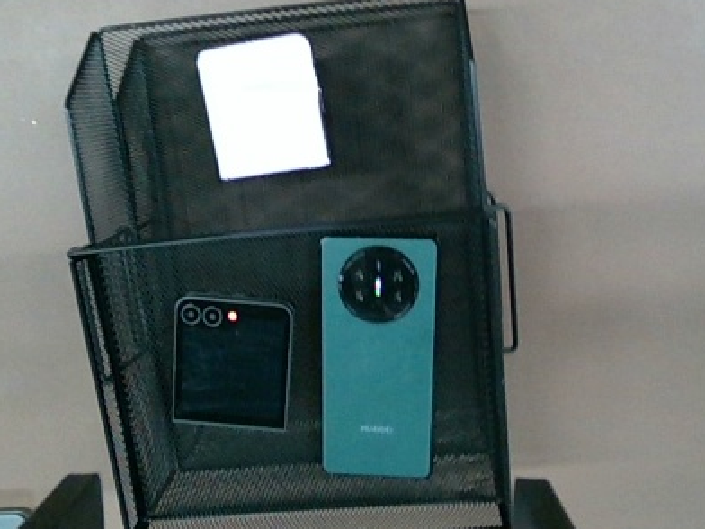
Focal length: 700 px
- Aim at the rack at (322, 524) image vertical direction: down
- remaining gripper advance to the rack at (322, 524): 0.265 metres
